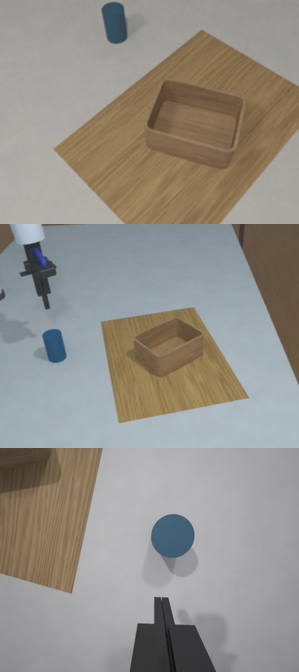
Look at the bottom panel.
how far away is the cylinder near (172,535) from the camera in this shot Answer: About 17.4 cm.
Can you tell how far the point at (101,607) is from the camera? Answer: About 28.3 cm.
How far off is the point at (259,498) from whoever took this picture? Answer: About 24.0 cm.
